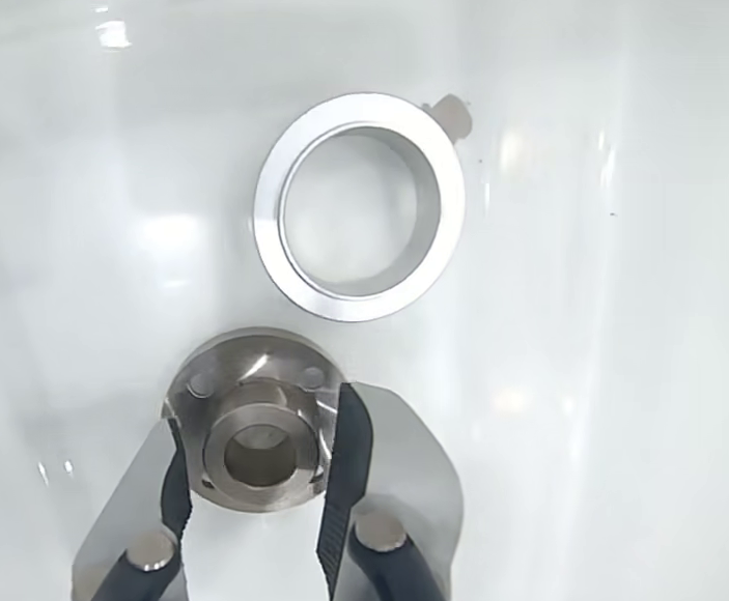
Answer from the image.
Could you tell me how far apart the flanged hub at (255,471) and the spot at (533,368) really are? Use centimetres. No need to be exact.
roughly 10 centimetres
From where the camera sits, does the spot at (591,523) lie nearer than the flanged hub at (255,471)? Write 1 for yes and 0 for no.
0
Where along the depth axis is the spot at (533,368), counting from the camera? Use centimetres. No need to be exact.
roughly 17 centimetres
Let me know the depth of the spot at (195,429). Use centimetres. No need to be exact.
roughly 12 centimetres
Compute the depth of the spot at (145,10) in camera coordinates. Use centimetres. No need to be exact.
roughly 12 centimetres
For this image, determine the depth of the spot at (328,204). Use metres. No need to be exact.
roughly 0.14 metres
